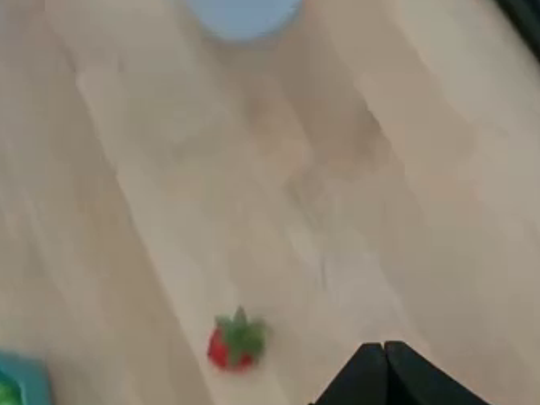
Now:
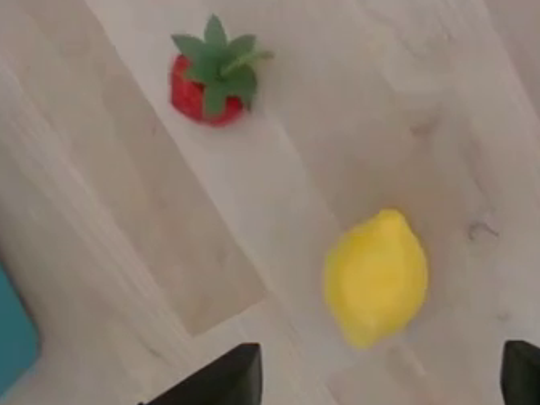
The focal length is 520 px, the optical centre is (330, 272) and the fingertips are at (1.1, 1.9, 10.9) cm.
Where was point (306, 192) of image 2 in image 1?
out of view
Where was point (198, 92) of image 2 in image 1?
[225, 351]
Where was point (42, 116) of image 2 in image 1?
[123, 361]
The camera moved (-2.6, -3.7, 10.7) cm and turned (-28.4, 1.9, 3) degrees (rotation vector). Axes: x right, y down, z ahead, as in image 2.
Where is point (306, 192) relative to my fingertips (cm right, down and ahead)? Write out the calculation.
Match in image 1: out of view, so can't triangulate
Depth by eye: about 23.0 cm
Right of the camera = (x - centre x) * depth / focal length = (306 - 330) * 23.0 / 520 = -1.1 cm
Down from the camera = (y - centre y) * depth / focal length = (192 - 272) * 23.0 / 520 = -3.5 cm
From the fingertips = (right, down, depth) - fingertips = (-1.1, -3.5, 23.0) - (1.1, 1.9, 10.9) = (-2.2, -5.4, 12.1) cm
Is that point where the fingertips would close? no
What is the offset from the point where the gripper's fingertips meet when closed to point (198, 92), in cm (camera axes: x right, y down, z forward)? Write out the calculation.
Match in image 1: (225, 351)
Lens distortion: small
Corrected for the turn = (225, 351) rotated by (28.4, -1.9, -3) degrees = (198, 91)
Shift in y = 91 - 92 = -1 px, too small to triangulate
Depth by eye: about 19.4 cm
Right of the camera = (x - centre x) * depth / focal length = (198 - 330) * 19.4 / 520 = -4.9 cm
Down from the camera = (y - centre y) * depth / focal length = (92 - 272) * 19.4 / 520 = -6.7 cm
From the fingertips = (right, down, depth) - fingertips = (-4.9, -6.7, 19.4) - (1.1, 1.9, 10.9) = (-6.0, -8.6, 8.5) cm
Is that point where the fingertips would close? no
